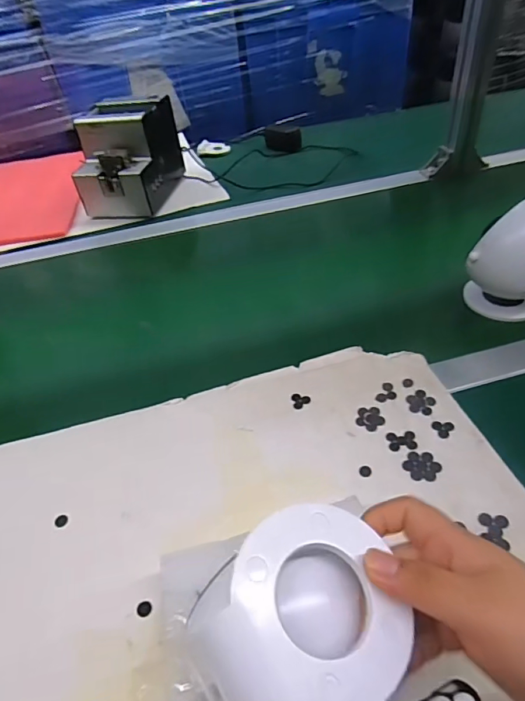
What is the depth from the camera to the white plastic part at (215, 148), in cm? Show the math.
Edges: (196, 147), (230, 150)
True size across the view ≈ 7.4 cm
Size in the image = √((230 − 196)² + (150 − 147)²) = 34 px
Focal length ≈ 460 px
Distance = focal length × true size / size in the image = 460 × 7.4 / 34 = 100.1 cm
